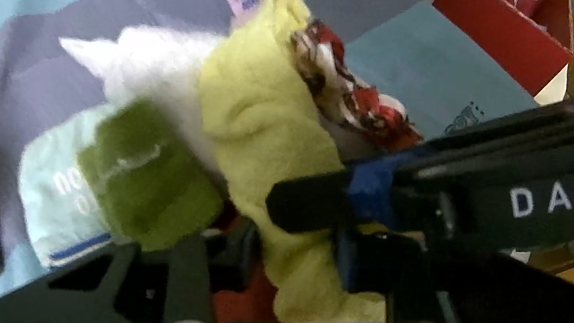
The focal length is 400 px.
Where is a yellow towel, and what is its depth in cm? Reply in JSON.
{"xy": [261, 115], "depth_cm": 13.8}
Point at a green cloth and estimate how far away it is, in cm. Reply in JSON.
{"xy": [155, 194], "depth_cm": 16.9}
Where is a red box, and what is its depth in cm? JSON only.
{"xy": [534, 44], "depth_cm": 44.1}
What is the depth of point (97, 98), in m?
0.23
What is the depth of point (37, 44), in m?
0.24
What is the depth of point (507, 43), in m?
0.46
